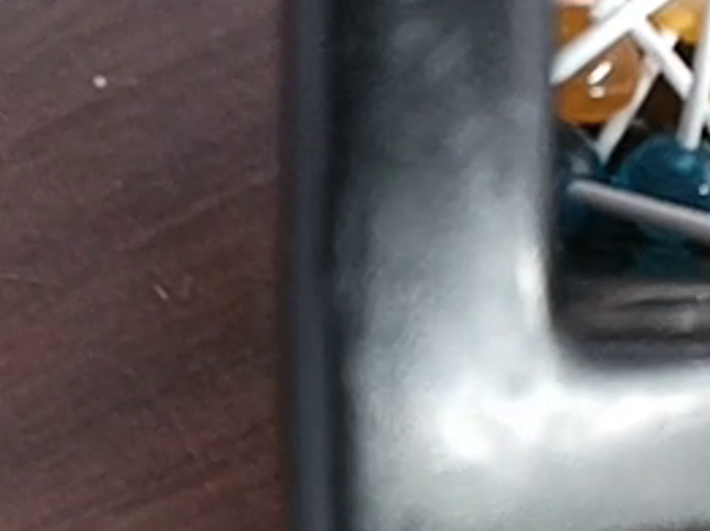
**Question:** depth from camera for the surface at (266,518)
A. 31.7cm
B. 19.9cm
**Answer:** B

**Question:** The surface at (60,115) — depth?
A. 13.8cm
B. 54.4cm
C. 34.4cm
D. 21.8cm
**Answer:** D

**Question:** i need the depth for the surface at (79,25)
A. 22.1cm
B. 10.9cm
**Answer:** A

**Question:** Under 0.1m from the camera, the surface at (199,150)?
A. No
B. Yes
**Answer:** A

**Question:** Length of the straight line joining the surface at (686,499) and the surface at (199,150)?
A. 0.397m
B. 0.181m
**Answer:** B

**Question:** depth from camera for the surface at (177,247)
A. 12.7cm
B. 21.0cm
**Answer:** B

